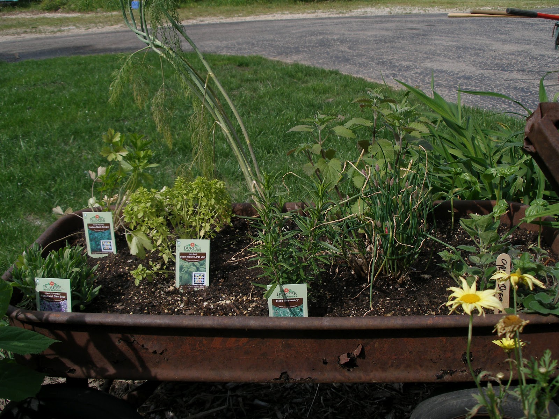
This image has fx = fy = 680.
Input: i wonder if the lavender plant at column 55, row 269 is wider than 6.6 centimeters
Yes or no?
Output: yes
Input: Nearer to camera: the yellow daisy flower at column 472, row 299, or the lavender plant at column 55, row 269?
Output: The yellow daisy flower, I think.
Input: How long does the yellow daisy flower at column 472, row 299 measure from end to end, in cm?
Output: I'd say 6.6 centimeters.
